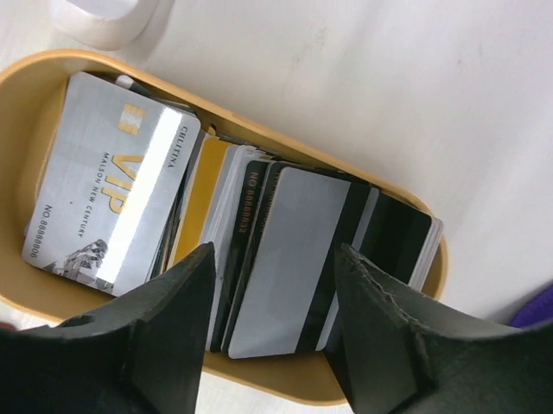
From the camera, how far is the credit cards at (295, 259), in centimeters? About 16.1 cm.
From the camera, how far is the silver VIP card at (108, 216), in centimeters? About 15.1 cm.
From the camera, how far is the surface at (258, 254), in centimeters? About 16.0 cm.
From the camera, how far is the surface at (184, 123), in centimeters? About 14.8 cm.
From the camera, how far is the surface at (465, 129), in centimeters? About 18.5 cm.
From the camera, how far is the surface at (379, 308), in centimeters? About 8.4 cm.
